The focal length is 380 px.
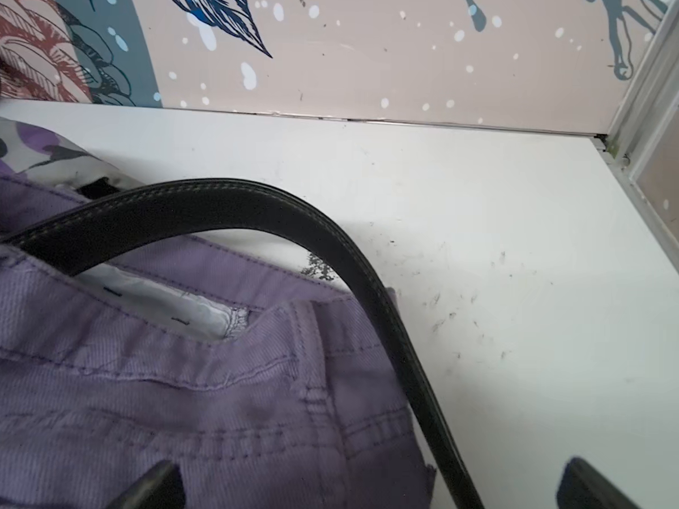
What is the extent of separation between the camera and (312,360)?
0.542ft

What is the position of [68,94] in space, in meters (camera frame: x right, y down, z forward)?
(-0.335, -0.185, 0.507)

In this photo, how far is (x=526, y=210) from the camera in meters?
0.331

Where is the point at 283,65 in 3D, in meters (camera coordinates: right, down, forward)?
(-0.063, -0.205, 0.456)

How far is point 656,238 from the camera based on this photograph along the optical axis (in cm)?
30.7

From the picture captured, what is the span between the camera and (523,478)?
0.619ft

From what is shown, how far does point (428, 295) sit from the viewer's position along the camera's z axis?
0.886 feet

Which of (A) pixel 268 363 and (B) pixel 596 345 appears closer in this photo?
(A) pixel 268 363

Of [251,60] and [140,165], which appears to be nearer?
[140,165]

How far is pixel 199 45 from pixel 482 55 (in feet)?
1.058

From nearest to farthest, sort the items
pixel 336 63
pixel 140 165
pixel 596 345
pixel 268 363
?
pixel 268 363
pixel 596 345
pixel 140 165
pixel 336 63

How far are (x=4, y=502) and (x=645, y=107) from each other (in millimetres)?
567

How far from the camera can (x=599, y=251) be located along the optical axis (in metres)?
0.297

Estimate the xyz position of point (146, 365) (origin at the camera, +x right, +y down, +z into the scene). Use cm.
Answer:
(-8.4, 4.6, 17.6)

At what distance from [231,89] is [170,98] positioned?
0.081m

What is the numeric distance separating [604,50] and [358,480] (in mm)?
479

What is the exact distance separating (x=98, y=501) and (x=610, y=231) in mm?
373

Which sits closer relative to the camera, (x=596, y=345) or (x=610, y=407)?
(x=610, y=407)

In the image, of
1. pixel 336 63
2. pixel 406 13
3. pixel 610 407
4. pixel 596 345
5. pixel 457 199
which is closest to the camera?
pixel 610 407

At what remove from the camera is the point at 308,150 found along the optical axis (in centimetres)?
39.9

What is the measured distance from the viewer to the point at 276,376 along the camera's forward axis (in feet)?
0.549

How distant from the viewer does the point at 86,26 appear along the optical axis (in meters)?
0.457

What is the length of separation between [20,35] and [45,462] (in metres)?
0.532
